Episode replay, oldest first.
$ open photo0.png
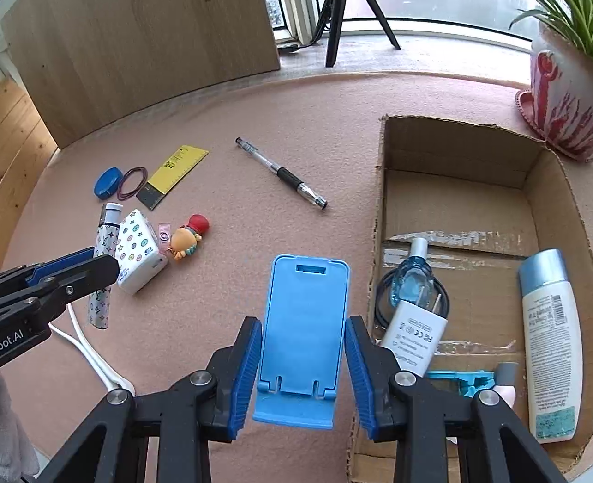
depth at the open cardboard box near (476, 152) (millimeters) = 209
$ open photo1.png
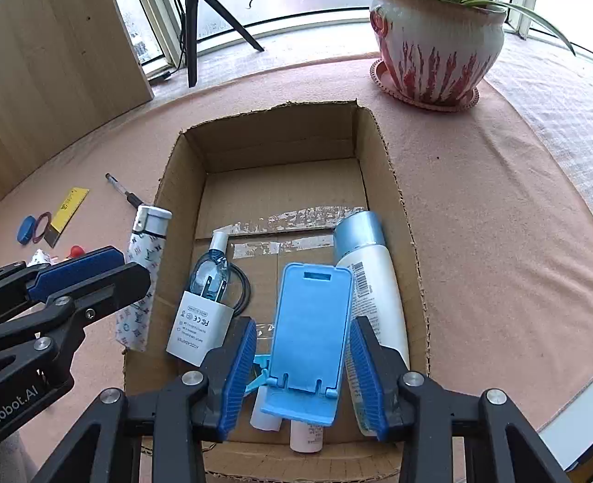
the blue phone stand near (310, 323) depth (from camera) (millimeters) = 117
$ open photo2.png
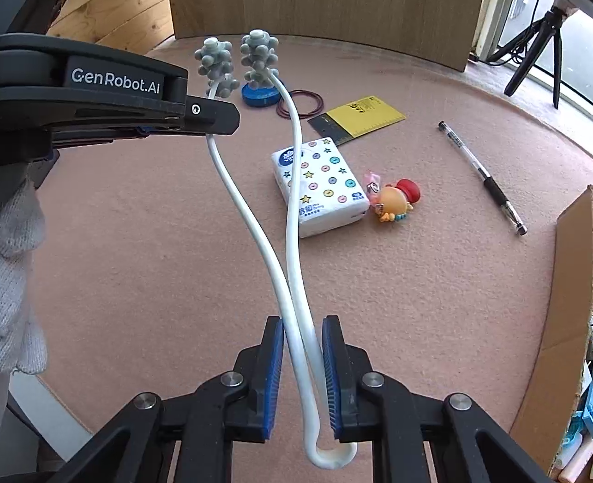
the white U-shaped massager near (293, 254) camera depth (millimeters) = 130
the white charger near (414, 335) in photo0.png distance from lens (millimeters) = 158
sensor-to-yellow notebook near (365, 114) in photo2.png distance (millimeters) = 276
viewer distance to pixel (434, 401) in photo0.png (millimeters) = 62
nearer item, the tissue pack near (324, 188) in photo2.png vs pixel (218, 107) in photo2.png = pixel (218, 107) in photo2.png
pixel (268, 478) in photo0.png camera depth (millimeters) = 154
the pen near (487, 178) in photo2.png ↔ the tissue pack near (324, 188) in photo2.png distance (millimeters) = 167
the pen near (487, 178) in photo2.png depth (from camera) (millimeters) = 224
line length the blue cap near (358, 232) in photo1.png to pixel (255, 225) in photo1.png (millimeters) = 96
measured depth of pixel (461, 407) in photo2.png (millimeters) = 58
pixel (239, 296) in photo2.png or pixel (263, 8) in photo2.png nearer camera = pixel (239, 296) in photo2.png
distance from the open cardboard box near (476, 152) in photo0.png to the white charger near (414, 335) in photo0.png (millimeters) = 172
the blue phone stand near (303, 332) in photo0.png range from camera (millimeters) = 115
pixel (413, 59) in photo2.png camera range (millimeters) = 348
